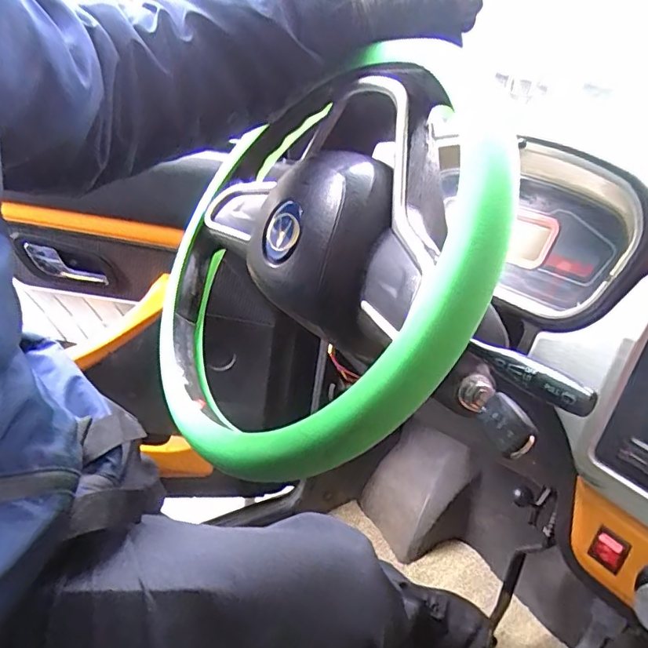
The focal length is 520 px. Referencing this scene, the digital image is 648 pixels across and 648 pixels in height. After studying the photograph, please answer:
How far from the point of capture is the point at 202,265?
52.7cm

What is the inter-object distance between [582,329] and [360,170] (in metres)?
0.246

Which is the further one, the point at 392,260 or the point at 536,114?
the point at 536,114

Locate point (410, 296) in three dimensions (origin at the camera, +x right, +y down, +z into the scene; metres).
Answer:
(0.053, -0.017, 0.315)

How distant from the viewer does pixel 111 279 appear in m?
0.802

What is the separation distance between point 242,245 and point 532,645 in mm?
854

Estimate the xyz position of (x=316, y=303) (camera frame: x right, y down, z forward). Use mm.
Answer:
(-5, -15, 379)

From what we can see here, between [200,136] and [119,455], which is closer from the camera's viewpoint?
[200,136]

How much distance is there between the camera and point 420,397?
287 millimetres

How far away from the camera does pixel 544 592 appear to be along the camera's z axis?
0.919 m

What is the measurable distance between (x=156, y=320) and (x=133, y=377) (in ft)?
0.386

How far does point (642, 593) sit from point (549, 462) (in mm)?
224

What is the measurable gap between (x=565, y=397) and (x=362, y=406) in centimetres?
15.9

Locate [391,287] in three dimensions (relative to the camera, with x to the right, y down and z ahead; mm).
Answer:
(44, -23, 331)

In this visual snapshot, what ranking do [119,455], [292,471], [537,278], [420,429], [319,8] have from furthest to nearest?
1. [420,429]
2. [537,278]
3. [119,455]
4. [319,8]
5. [292,471]

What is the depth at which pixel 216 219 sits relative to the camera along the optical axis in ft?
1.692

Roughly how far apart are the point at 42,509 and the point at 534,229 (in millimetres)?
505

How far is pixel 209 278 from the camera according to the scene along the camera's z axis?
1.723 feet

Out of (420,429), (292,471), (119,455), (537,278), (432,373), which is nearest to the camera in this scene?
(432,373)

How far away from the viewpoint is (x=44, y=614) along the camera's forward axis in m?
0.375

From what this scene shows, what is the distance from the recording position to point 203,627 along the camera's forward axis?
1.287 feet

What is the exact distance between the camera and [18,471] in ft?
0.935

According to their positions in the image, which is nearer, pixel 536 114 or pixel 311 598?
pixel 311 598
